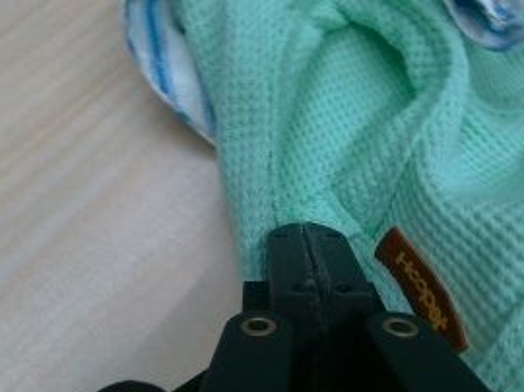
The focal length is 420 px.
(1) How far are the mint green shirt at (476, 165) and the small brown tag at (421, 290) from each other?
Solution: 4 cm
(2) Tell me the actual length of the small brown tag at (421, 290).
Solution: 3 cm
